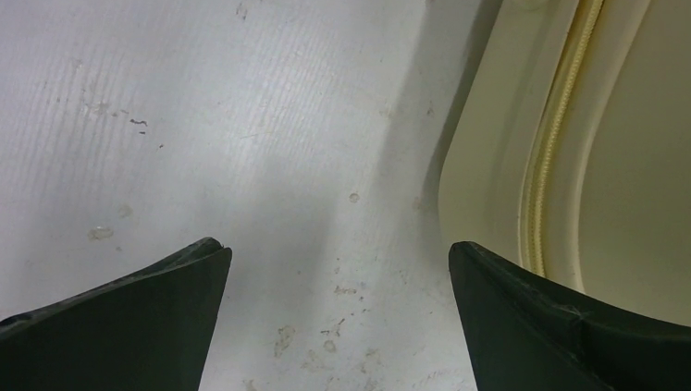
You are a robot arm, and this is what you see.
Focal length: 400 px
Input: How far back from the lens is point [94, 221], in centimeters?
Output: 21.1cm
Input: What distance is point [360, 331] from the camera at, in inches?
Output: 10.7in
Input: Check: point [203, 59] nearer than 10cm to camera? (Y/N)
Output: N
